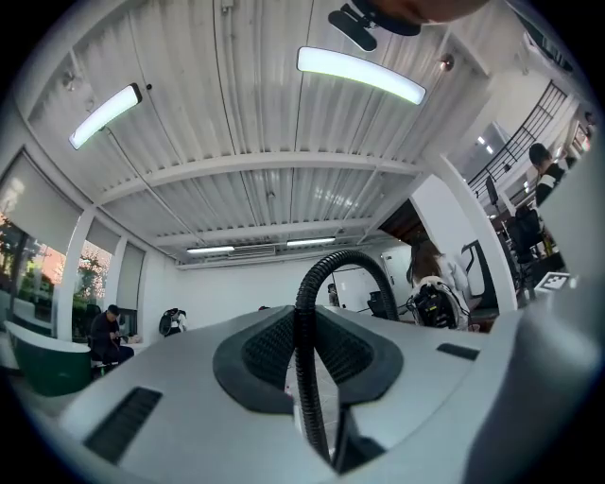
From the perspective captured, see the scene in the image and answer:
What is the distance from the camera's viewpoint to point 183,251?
3.294 meters

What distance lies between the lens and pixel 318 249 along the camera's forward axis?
446.8 centimetres

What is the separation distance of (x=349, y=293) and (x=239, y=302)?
2.818 meters

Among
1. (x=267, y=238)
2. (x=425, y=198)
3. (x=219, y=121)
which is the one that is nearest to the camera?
(x=219, y=121)

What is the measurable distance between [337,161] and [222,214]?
2.075 metres

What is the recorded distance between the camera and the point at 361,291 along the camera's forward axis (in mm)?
2660

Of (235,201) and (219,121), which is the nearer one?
(219,121)

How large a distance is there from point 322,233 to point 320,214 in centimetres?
84.5

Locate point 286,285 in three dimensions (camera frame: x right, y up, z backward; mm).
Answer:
(-422, -1350, -3893)

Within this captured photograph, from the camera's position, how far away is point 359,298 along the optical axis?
2594 mm

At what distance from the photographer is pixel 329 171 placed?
1935mm

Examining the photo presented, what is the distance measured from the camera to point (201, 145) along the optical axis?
4.003ft

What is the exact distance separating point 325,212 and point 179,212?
9.074 ft

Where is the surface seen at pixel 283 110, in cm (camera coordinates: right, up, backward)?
(-18.1, 123.2, -110.1)

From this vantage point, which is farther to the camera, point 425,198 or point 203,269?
point 203,269

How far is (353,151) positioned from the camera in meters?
1.658

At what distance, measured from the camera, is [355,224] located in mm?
3238
